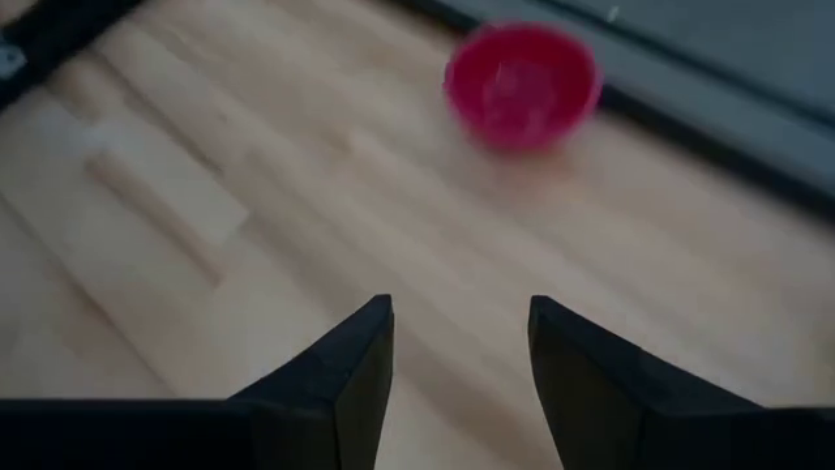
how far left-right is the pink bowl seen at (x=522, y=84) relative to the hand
right 7.4cm

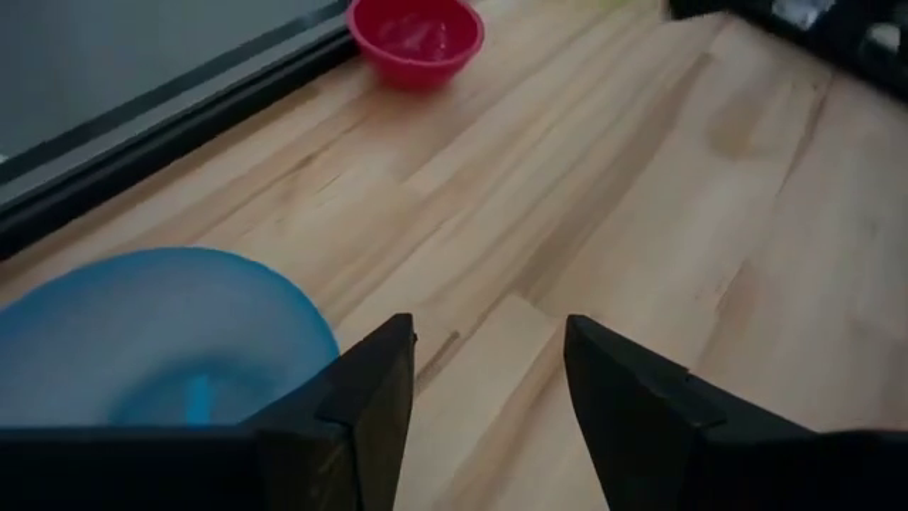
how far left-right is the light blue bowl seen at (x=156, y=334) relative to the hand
left 19.4cm

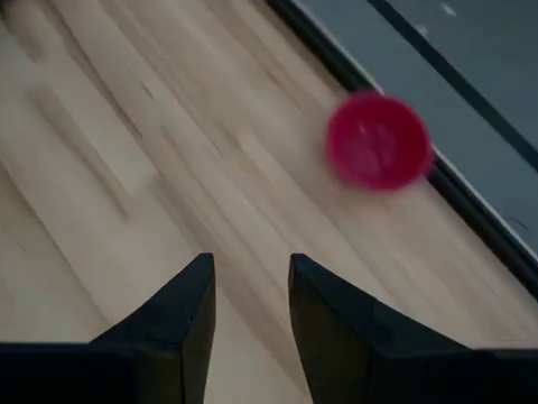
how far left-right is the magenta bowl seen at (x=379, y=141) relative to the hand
right 17.4cm

